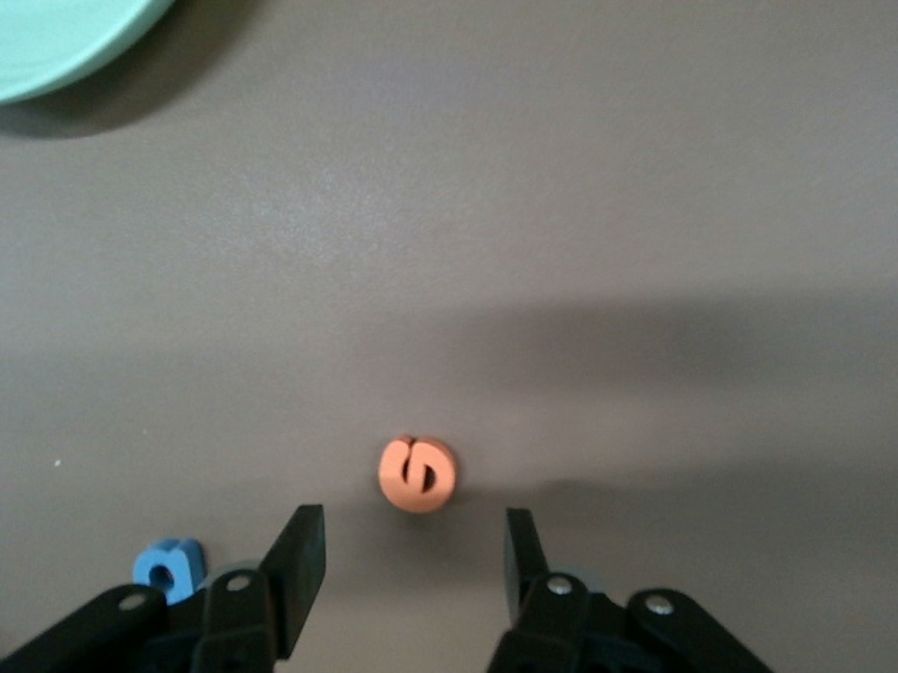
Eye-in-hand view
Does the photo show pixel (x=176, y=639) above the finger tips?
no
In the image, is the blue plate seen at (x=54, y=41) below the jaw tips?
no
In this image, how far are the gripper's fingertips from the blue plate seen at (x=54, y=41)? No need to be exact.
198mm
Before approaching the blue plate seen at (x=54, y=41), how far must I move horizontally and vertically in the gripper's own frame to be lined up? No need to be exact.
120mm to the left and 155mm up
